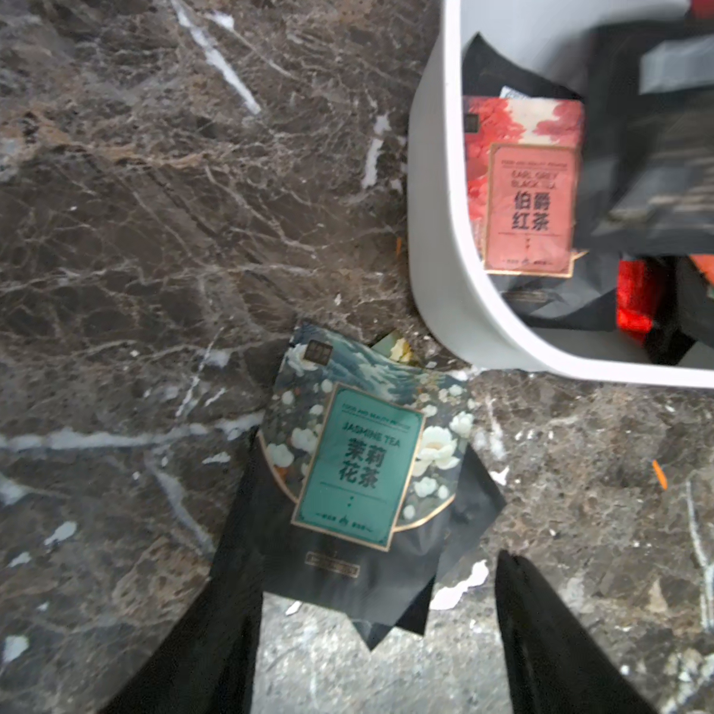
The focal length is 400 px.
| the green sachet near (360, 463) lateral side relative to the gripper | left |
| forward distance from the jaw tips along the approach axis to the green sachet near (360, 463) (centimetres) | 5.0 |
